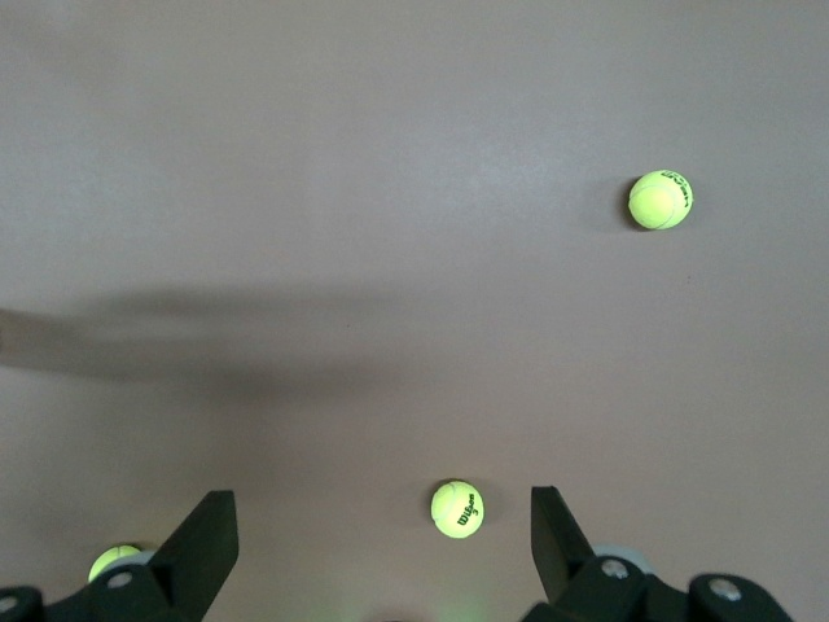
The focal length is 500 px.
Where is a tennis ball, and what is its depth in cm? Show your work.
Pixel: (661, 204)
Opposite edges: (660, 170), (660, 228)
Span in pixels = 228 - 170 = 58 px
True span ~ 6.4 cm
Depth = focal length * true span / span in pixels = 500 * 6.4 / 58 = 55.2 cm
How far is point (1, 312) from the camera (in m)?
0.637
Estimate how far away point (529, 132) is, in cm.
59.0
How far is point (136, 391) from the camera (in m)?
0.655
